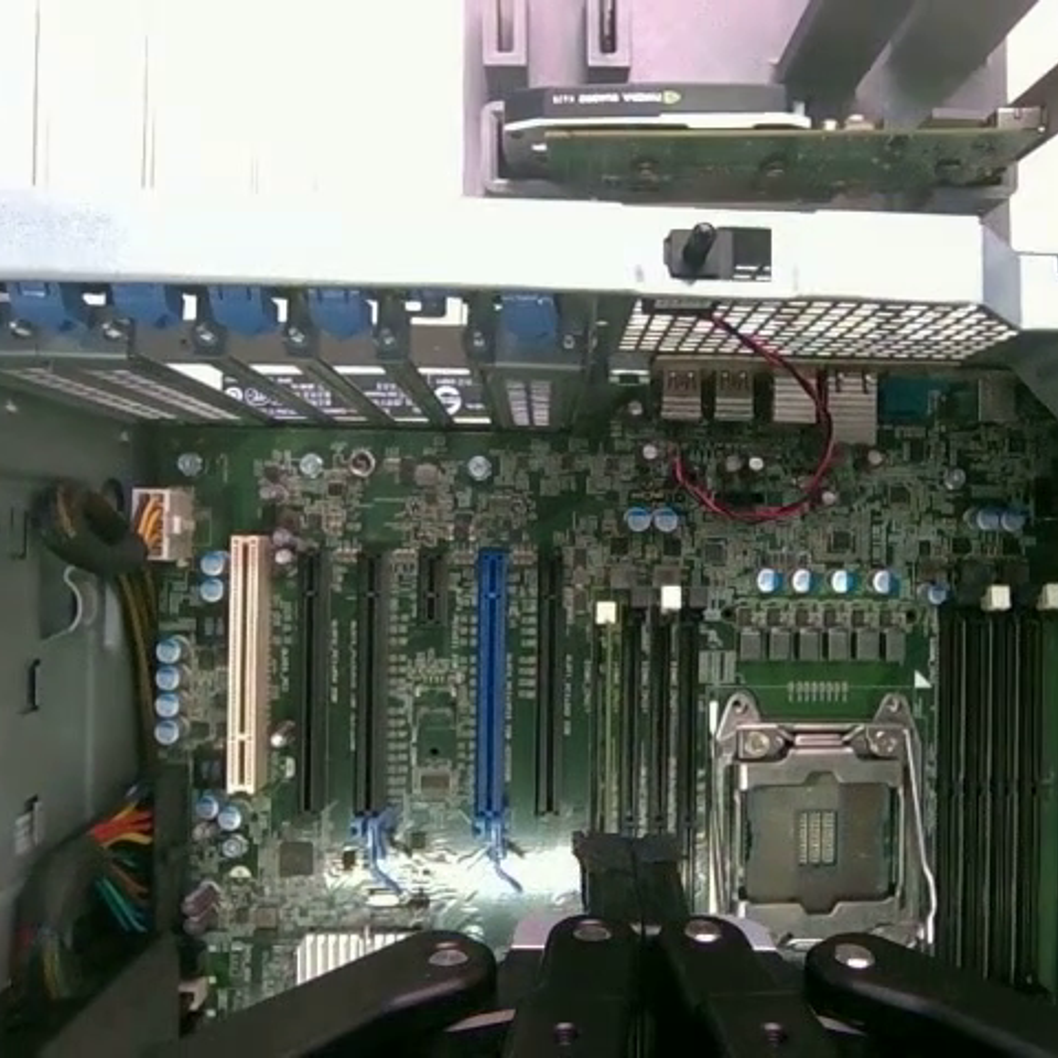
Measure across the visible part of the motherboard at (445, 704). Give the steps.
True size ≈ 27.9 cm
Edge pixels: (157, 723), (944, 673)
Size in pixels = √((944 − 157)² + (723 − 673)²) = 789 px
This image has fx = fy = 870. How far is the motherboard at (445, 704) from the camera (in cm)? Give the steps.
Distance = focal length × true size ÷ size in pixels = 870 × 27.9 ÷ 789 = 30.8 cm
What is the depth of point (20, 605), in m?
0.239
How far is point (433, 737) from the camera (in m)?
0.308
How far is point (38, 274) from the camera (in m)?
0.156
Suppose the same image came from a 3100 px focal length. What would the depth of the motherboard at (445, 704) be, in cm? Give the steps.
Distance = focal length × true size ÷ size in pixels = 3100 × 27.9 ÷ 789 = 109.6 cm
